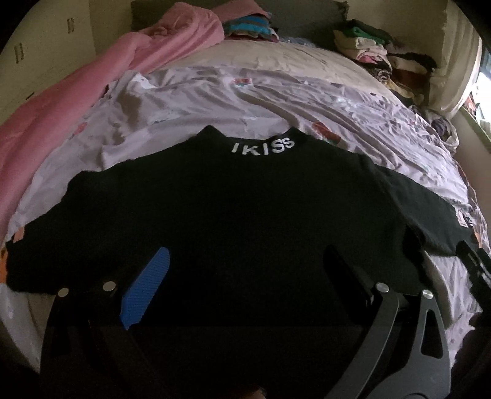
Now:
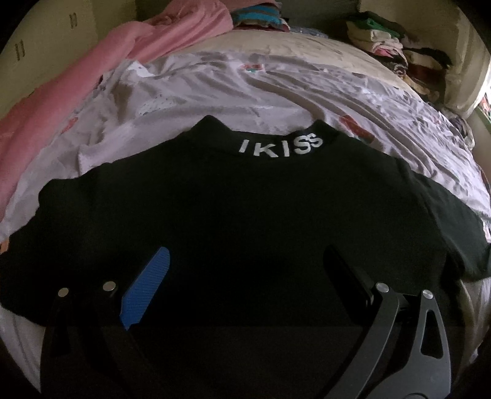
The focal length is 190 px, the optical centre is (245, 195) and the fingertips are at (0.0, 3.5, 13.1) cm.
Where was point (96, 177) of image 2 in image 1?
[121, 171]
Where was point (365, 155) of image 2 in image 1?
[331, 153]
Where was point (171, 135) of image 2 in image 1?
[181, 139]
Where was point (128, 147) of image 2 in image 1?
[146, 147]
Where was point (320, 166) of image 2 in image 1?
[295, 162]
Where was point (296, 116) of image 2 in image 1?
[276, 124]
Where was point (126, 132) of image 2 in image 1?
[143, 136]
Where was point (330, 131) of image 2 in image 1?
[302, 135]
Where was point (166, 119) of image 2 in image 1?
[175, 127]
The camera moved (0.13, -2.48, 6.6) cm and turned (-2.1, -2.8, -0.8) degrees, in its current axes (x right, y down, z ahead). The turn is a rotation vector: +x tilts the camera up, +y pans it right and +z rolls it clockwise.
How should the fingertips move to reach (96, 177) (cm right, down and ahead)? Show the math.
In image 1: (121, 171)
Lens distortion: too large to triangulate
Depth ≈ 14.5 cm
Right of the camera ≈ -14.8 cm
Down from the camera ≈ -1.8 cm
Offset = (right, down, depth) − fingertips = (-14.8, -1.8, 14.5) − (0.0, 3.5, 13.1) = (-14.8, -5.3, 1.4) cm
Between the fingers? no
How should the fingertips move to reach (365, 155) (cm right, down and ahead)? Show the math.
In image 1: (331, 153)
Lens distortion: too large to triangulate
Depth ≈ 17.5 cm
Right of the camera ≈ 13.3 cm
Down from the camera ≈ -4.4 cm
Offset = (right, down, depth) − fingertips = (13.3, -4.4, 17.5) − (0.0, 3.5, 13.1) = (13.3, -7.9, 4.4) cm
Between the fingers? no
